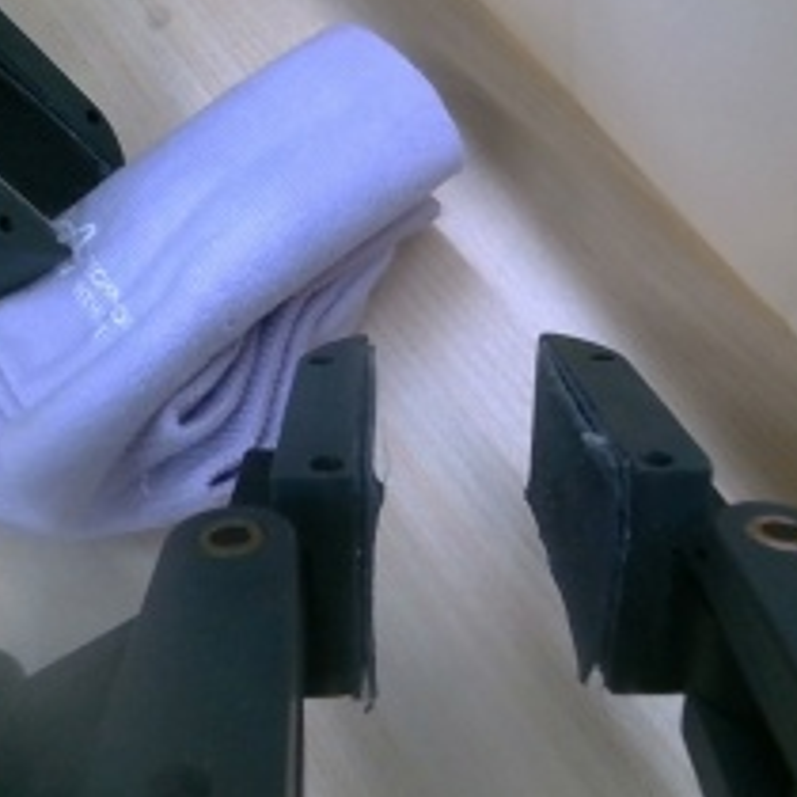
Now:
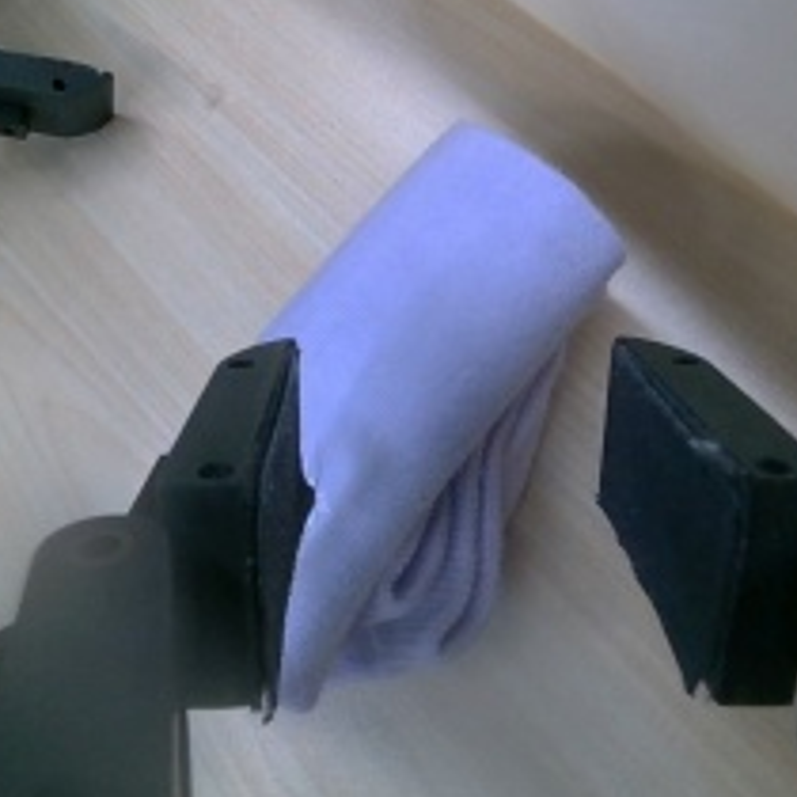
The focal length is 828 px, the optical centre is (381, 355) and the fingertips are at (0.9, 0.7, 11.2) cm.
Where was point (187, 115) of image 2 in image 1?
[128, 30]
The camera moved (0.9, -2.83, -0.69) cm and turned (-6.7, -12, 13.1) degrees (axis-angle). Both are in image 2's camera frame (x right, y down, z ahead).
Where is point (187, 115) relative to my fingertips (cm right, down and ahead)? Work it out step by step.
Same point in image 1: (128, 30)
Lens distortion: small
Corrected for the turn = (128, 30) rotated by (6.7, 12, -13.1) degrees = (223, -19)
Parallax in y = -19 - 115 = -134 px
Pixels from centre = -19 - 355 = -374 px
Depth = (focal length * move down - pixels from centre * move ahead) / parallax = (828 * (-2.83) - (-374) * (-0.69)) / (-134) = (-2343.24 - 258.06) / (-134) = -2601.3 / (-134) = 19.4 cm
Right of the camera = (x - centre x) * depth / focal length = (187 - 381) * 19.4 / 828 = -4.5 cm
Down from the camera = (y - centre y) * depth / focal length = (115 - 355) * 19.4 / 828 = -5.6 cm
From the fingertips = (right, down, depth) - fingertips = (-4.5, -5.6, 19.4) - (0.9, 0.7, 11.2) = (-5.4, -6.3, 8.2) cm
Is that point where the fingertips would close? no
